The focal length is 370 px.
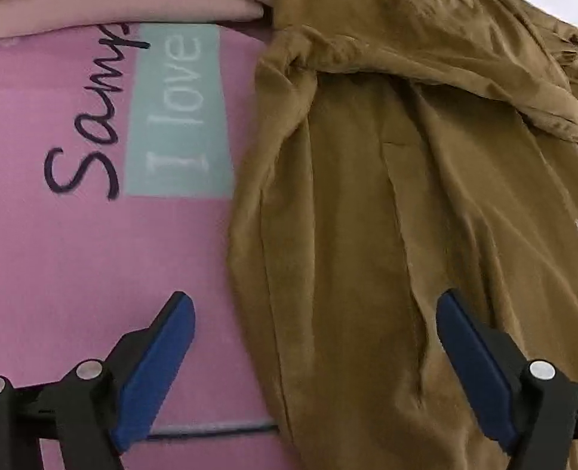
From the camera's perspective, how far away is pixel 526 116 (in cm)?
23.4

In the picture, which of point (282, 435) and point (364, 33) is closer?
point (282, 435)

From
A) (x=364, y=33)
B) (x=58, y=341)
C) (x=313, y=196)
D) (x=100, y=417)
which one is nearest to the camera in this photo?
(x=100, y=417)

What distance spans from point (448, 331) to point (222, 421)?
0.254ft

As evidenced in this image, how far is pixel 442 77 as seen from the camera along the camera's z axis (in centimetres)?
19.5

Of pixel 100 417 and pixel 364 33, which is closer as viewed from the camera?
pixel 100 417

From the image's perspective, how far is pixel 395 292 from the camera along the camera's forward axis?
14.2 centimetres

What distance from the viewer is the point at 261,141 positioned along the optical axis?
154mm

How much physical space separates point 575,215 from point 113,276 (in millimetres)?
282

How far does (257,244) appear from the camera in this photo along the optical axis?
0.142 meters

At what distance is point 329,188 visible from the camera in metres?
0.162

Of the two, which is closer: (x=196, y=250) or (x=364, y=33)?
(x=196, y=250)

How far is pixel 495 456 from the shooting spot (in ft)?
0.366

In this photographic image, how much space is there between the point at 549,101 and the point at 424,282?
21.1cm

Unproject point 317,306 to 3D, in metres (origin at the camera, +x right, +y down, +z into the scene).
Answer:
(0.010, 0.027, 0.135)

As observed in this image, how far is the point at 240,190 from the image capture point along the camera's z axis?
14.7 cm

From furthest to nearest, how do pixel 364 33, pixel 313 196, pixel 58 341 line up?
1. pixel 364 33
2. pixel 313 196
3. pixel 58 341

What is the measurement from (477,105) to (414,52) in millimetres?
62

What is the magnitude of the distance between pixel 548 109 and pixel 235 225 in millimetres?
263

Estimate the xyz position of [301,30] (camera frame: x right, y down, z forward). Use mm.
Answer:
(5, -109, 176)

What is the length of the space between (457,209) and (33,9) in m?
0.271

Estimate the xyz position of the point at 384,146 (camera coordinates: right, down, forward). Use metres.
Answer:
(0.050, -0.046, 0.183)

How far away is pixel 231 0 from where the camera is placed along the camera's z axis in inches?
7.49
